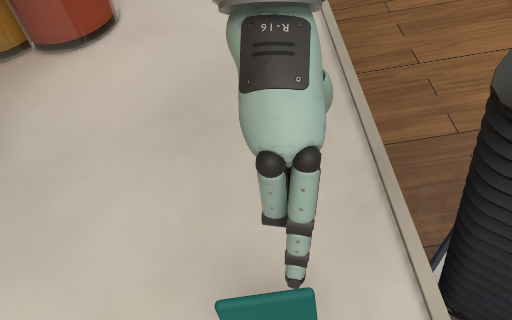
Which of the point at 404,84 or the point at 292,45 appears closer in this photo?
the point at 292,45

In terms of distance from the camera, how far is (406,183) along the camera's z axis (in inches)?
72.37

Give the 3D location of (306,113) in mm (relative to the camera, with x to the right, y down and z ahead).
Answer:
(24, -22, 218)

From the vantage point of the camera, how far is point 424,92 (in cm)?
218.9

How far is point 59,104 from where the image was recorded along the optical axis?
0.949 m

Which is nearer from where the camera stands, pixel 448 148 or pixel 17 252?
pixel 17 252

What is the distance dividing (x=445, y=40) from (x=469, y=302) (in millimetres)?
1683

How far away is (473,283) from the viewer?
1.098 m

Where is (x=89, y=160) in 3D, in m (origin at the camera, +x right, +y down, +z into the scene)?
(-0.292, 0.001, 0.818)

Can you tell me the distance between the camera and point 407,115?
6.889 feet

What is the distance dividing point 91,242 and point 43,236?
0.084 metres

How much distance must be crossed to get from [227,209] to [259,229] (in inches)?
2.49

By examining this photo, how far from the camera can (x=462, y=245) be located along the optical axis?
104.4 centimetres

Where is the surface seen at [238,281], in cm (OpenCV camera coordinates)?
(-2.3, 15.9, 61.3)

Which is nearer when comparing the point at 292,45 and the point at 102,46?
the point at 292,45

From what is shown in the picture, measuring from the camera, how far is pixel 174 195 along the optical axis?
0.733 m

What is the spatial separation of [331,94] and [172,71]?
76.8cm

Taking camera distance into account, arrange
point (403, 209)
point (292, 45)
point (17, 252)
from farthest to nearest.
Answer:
point (17, 252), point (403, 209), point (292, 45)

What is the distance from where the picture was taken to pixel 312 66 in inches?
8.89

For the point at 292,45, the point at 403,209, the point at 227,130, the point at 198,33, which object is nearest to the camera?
the point at 292,45

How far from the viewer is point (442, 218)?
1705 mm

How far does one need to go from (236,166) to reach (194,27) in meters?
0.469

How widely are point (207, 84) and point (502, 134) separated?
536mm
